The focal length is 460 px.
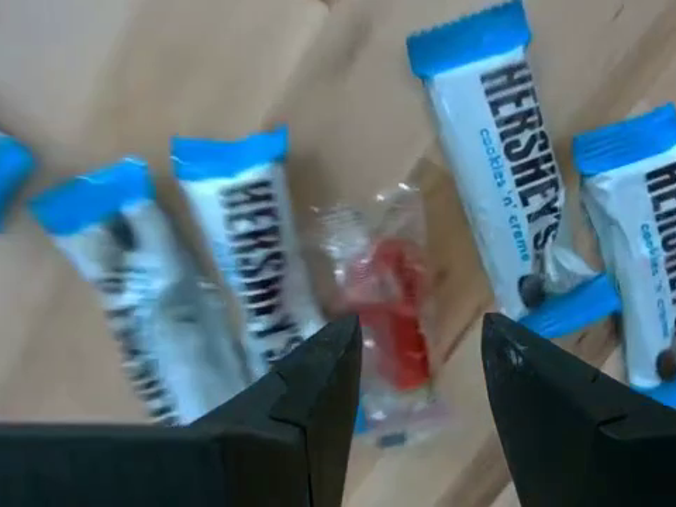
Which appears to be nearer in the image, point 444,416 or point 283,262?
point 283,262

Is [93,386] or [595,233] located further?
[93,386]

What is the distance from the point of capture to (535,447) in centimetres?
7.4

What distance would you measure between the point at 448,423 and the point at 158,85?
0.14 metres

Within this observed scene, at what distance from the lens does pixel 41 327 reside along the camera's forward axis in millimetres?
151

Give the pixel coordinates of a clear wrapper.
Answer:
(389, 304)

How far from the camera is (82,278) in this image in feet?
0.48

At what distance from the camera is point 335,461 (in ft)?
0.26

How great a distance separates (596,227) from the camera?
0.408ft

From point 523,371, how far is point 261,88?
10.3 centimetres

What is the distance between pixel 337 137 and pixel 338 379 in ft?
0.26

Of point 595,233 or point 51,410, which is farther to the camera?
point 51,410

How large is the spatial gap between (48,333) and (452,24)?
15.2 centimetres

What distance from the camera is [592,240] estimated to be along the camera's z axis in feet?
0.42

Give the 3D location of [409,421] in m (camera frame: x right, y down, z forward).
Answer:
(0.023, 0.055, 0.147)

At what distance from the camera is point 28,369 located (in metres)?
0.15

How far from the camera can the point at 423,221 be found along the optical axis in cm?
13.2

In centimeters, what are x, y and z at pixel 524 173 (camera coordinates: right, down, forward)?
(5.1, -2.2, 12.0)
